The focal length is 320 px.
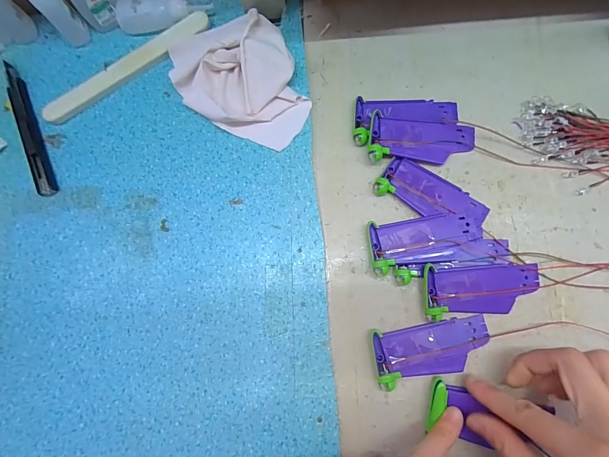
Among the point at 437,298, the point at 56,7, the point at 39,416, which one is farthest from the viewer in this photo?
the point at 56,7

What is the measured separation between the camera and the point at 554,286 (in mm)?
243

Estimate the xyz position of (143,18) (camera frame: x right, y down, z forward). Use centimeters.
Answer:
(-15.0, -19.6, 31.0)

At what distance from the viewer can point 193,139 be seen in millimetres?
300

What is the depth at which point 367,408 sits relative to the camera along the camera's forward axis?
24.2 centimetres

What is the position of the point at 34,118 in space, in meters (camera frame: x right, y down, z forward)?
(-0.252, -0.102, 0.314)

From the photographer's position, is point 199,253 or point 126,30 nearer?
point 199,253

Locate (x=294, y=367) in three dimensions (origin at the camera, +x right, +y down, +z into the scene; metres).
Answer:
(-0.007, 0.110, 0.253)

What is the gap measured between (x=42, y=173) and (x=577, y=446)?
0.439m

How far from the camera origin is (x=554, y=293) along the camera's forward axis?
0.242m

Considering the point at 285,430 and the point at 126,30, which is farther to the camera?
the point at 126,30

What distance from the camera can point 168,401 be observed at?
26.0cm

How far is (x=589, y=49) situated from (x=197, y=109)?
353mm

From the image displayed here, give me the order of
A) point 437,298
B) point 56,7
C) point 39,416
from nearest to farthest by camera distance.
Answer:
1. point 437,298
2. point 39,416
3. point 56,7

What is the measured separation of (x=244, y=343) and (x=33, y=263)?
0.201 metres

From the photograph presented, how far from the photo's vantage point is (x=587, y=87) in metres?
0.267

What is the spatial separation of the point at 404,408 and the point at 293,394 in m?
0.086

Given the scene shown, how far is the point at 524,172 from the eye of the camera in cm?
26.0

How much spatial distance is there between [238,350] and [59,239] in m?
0.186

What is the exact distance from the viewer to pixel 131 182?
0.976 feet

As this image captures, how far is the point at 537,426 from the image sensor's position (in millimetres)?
181

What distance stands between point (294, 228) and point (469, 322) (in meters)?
0.159

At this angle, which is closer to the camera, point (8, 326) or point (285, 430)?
point (285, 430)
